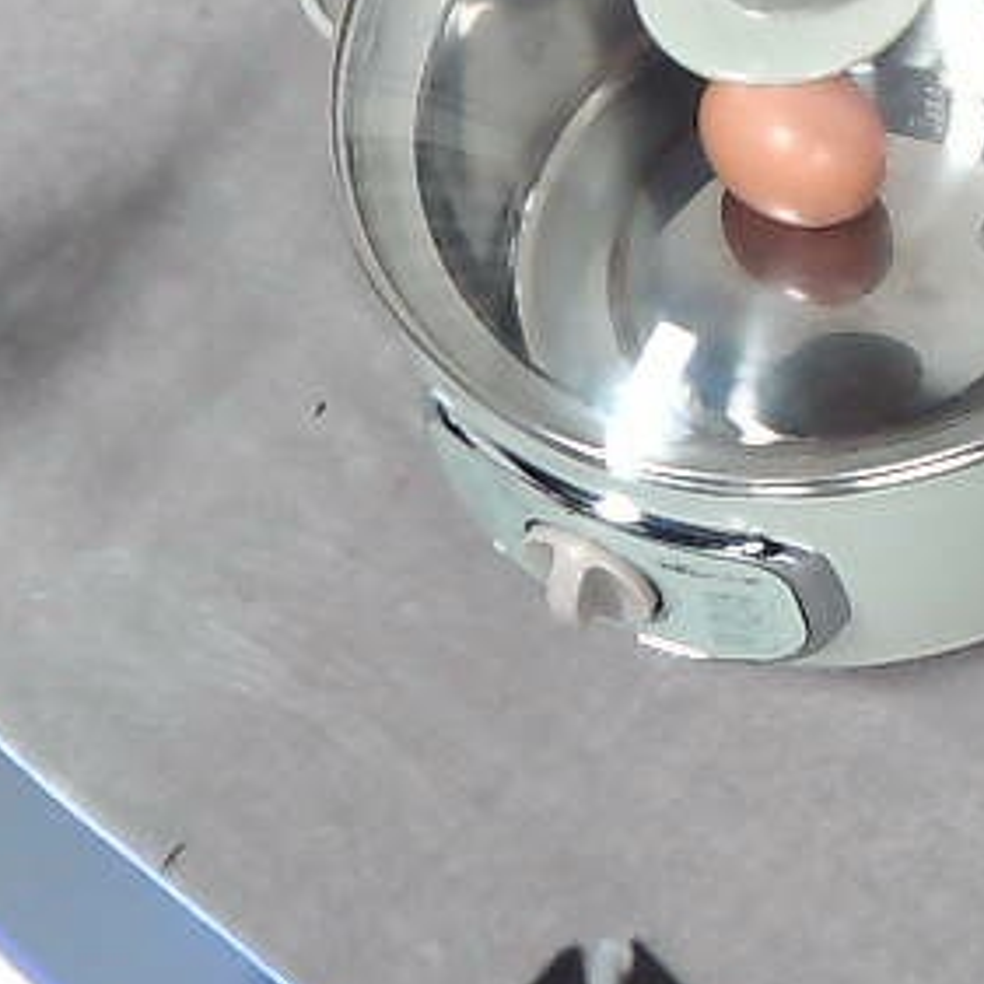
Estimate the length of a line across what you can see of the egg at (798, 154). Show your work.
Physical size ~ 4.8 cm
Endpoints: (710, 157), (885, 152)
Size in the image = sqrt((885 - 710)**2 + (157 - 152)**2) = 175 px
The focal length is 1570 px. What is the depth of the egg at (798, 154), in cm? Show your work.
Depth = focal length * physical size / size in the image = 1570 * 4.8 / 175 = 43.1 cm
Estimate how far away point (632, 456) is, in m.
0.360
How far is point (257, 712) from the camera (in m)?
0.508
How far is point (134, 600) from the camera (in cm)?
52.9
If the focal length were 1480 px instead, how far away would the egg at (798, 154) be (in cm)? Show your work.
Depth = focal length * physical size / size in the image = 1480 * 4.8 / 175 = 40.6 cm
